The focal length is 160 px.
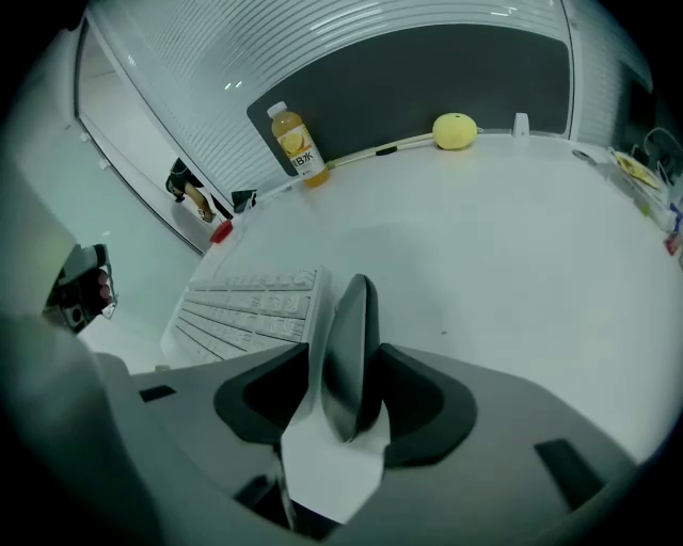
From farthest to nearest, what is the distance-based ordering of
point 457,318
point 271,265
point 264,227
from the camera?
point 264,227 → point 271,265 → point 457,318

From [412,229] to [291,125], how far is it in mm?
311

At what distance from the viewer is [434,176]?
211 mm

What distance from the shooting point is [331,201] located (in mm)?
282

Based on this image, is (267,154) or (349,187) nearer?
(349,187)

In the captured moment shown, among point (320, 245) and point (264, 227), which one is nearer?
point (320, 245)

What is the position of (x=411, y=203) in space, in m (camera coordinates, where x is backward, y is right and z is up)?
(-0.197, 0.090, 0.088)

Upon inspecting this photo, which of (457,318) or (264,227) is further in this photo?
(264,227)

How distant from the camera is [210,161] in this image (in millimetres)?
429

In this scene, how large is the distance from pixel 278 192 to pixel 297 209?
0.201m

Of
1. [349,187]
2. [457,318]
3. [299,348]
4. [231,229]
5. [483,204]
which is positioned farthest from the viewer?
[231,229]

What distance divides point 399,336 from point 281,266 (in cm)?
18.6

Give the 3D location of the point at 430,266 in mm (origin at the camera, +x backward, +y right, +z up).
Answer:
(-140, 81, 3)

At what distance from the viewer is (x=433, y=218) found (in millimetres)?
169

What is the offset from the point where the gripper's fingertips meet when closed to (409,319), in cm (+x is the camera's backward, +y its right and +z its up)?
(-1.6, 6.0, 1.2)

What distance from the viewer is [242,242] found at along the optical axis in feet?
1.160

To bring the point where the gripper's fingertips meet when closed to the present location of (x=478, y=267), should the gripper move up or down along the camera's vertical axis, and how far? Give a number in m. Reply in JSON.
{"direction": "up", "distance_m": 0.055}

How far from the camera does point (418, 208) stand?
187mm

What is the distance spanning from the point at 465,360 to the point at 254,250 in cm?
35.4

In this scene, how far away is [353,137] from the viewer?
327mm

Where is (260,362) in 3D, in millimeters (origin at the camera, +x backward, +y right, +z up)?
(-64, -38, -43)

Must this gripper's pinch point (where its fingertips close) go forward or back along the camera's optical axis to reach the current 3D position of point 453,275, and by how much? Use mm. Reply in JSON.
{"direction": "forward", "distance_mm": 19}

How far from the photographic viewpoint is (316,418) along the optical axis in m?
0.101

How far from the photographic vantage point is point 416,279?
0.138 meters

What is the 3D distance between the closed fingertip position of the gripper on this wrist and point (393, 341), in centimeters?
4.7

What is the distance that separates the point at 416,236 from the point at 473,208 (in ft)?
0.267

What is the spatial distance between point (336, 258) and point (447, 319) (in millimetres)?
133
